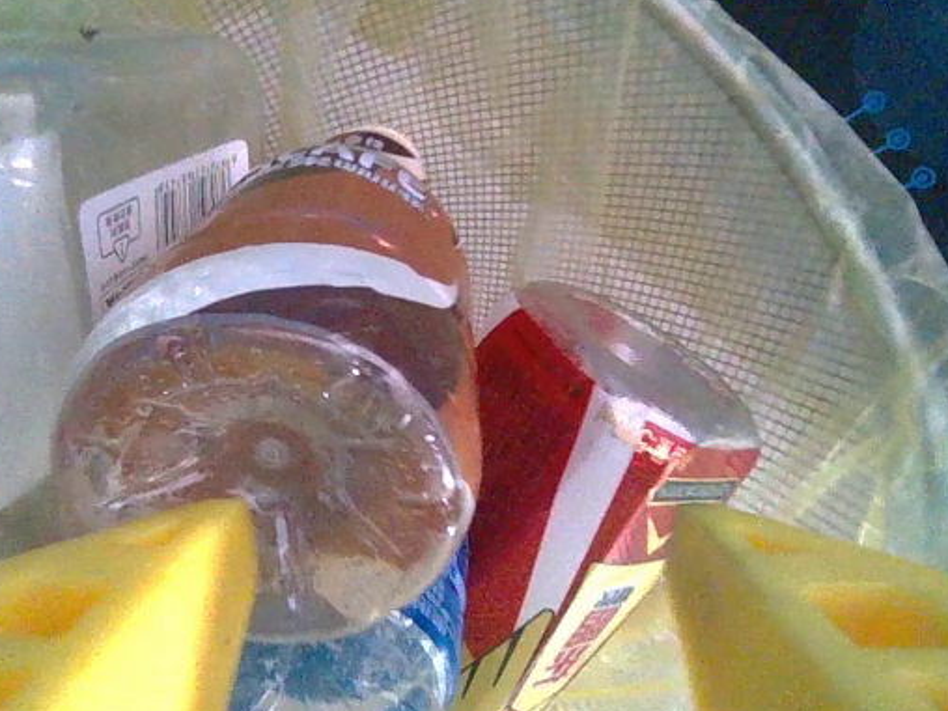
Which is positioned closer to the gripper's fingertips, the red-brown bottle at pixel (273, 443) or the bin at pixel (786, 198)?

The red-brown bottle.

In this shot, which object is farther from the gripper's fingertips, the loose bag liner at pixel (898, 387) or the packs at pixel (581, 478)?

The loose bag liner.

